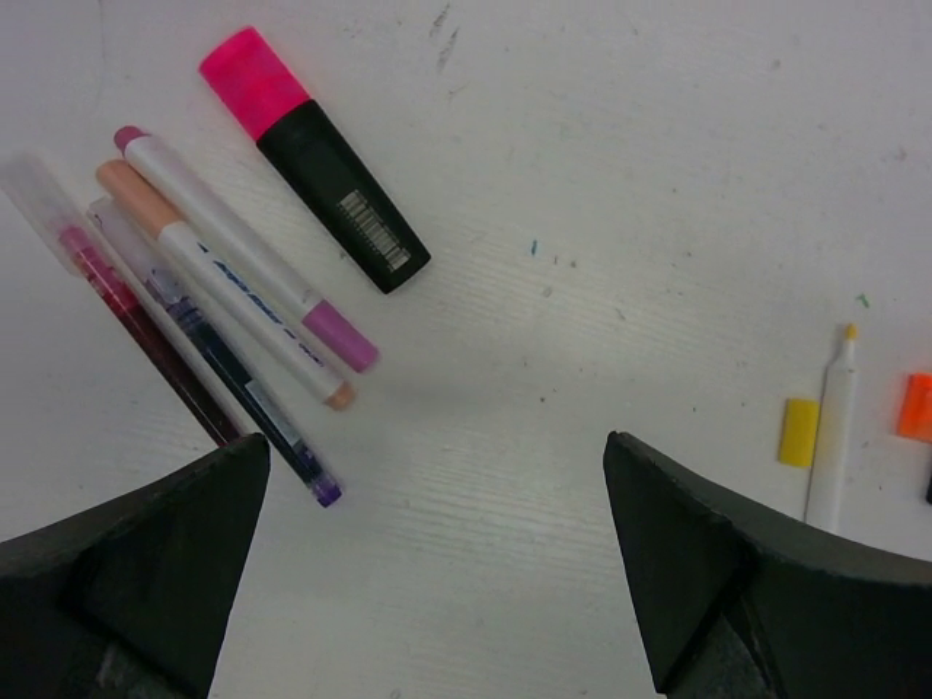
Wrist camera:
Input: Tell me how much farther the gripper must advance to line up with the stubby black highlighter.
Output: Approx. 0.115 m.
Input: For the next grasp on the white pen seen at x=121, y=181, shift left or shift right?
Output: Confirmed: left.
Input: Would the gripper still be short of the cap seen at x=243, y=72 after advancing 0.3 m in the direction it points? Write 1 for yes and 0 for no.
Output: 0
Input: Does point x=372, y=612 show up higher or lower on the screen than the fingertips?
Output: Point x=372, y=612 is lower in the photo.
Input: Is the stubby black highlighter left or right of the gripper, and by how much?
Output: Looks like 0.058 m to the left.
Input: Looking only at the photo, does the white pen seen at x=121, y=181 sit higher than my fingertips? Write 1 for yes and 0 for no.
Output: 1.
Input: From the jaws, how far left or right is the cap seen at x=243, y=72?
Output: 0.072 m to the left.
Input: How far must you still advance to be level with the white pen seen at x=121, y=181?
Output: 0.101 m more.
